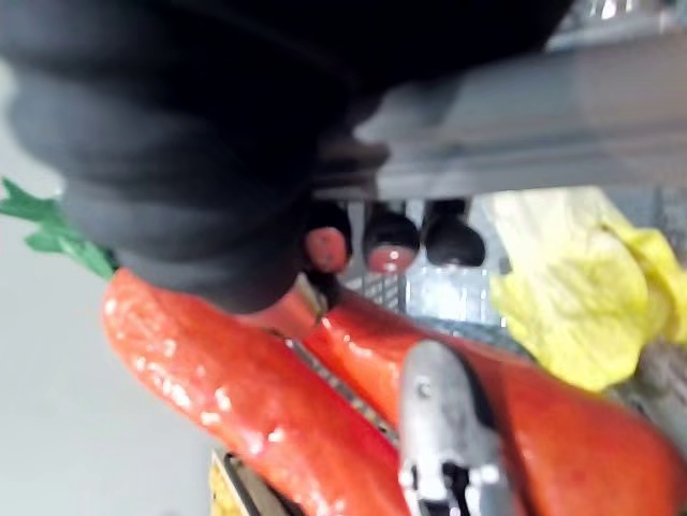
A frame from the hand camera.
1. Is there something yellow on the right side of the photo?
Yes, there is a pale and bright yellow, leaf-like item on the right side.
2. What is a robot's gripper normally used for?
Grasping and holding objects
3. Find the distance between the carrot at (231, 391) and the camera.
3.9 inches.
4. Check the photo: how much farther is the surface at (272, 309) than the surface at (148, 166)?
1.2 inches.
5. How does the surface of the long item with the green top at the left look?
It looks shiny and slightly bumpy, with bright spots of reflected light.
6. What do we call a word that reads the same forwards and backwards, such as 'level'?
A palindrome
